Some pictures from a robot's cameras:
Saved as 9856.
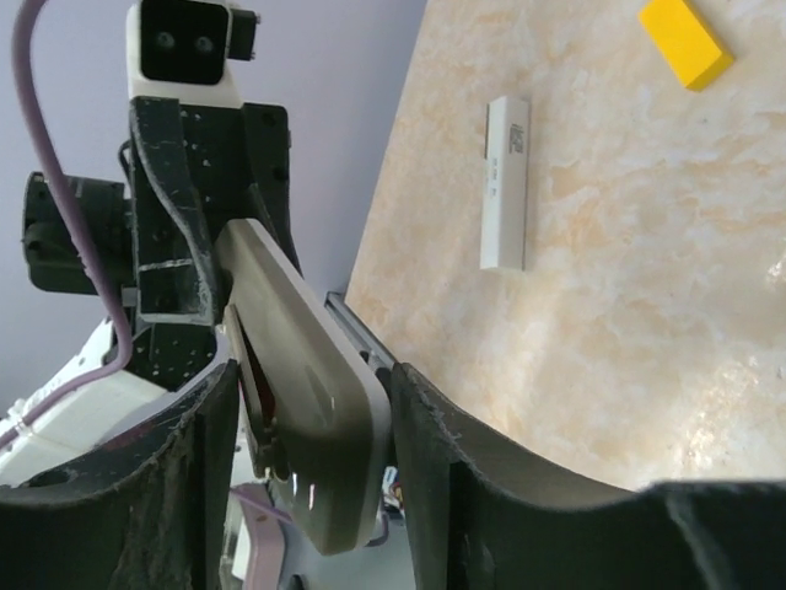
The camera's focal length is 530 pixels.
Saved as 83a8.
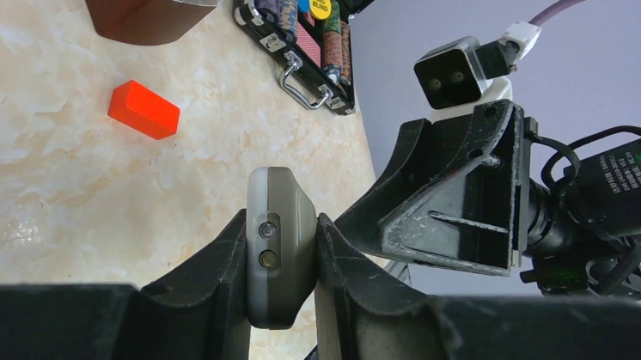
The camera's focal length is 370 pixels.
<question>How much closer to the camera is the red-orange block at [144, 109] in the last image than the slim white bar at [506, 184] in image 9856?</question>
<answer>158mm</answer>
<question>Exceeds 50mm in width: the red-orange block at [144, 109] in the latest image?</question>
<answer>No</answer>
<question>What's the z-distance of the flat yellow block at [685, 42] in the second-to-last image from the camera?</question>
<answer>327mm</answer>
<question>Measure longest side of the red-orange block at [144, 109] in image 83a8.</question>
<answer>56mm</answer>
